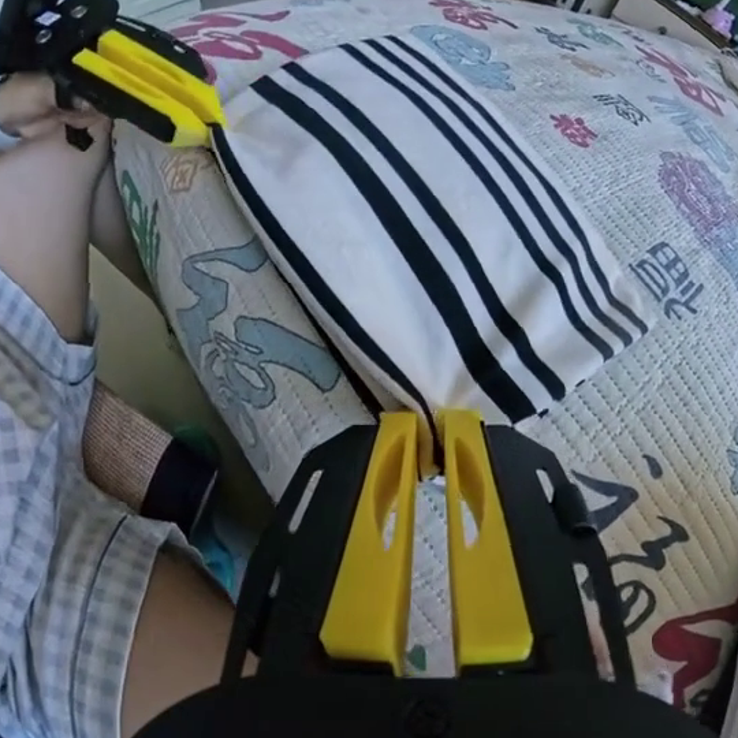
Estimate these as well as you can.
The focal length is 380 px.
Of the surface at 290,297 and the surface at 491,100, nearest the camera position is the surface at 290,297.
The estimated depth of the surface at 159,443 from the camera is 15.0 in.
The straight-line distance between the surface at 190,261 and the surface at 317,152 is 4.3 in.
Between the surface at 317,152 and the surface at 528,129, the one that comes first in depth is the surface at 317,152.
